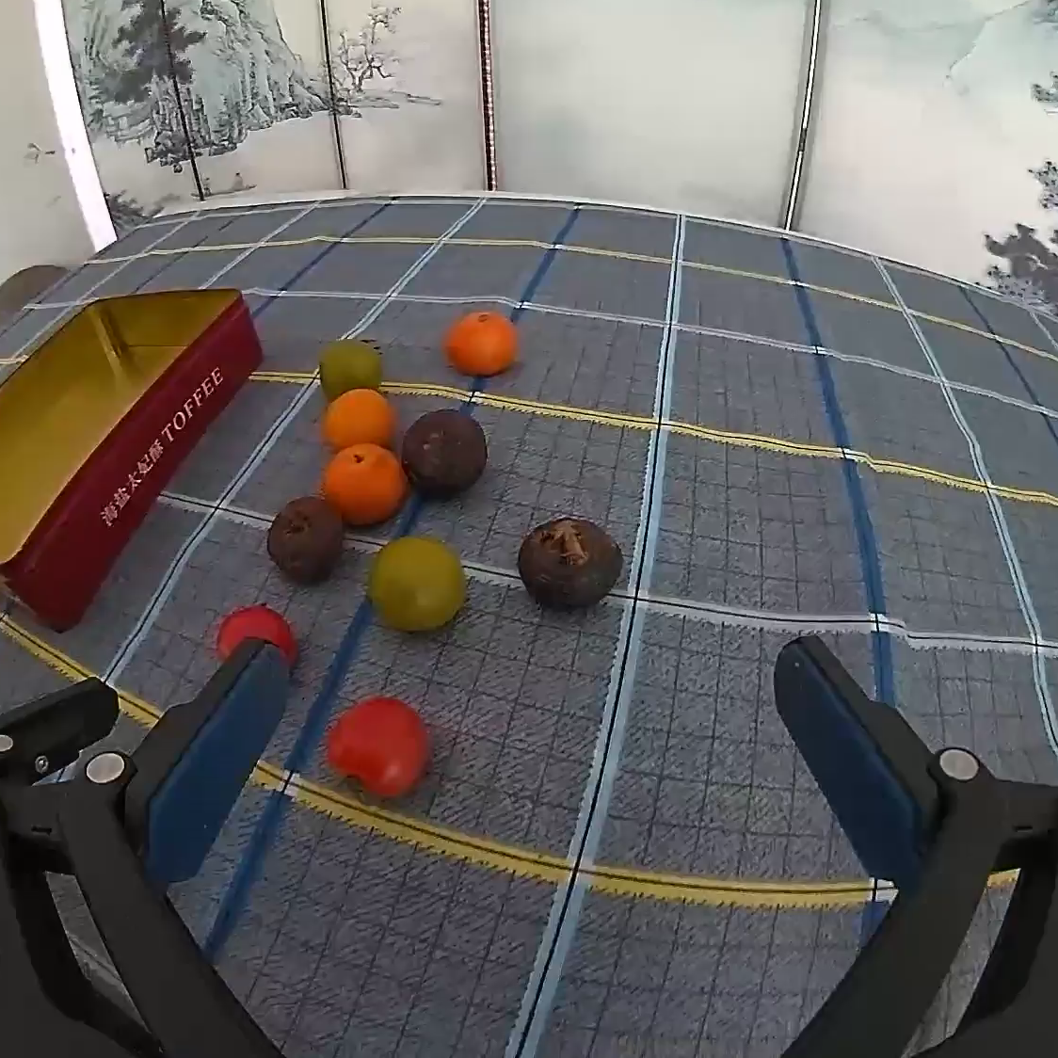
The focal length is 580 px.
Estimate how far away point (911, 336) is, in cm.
37.6
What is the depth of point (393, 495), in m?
0.248
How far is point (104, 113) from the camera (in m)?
1.103
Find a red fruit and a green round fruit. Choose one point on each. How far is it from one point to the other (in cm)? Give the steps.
Red fruit: at (381, 745), depth ≈ 16.0 cm
Green round fruit: at (418, 588), depth ≈ 20.0 cm
Difference in the image plane ≈ 4.3 cm
Depth difference = 20.0 - 16.0 = 4.0 cm
Total distance = √(difference in the image plane² + depth difference²) = √(4.3² + 4.0²) = 5.9 cm
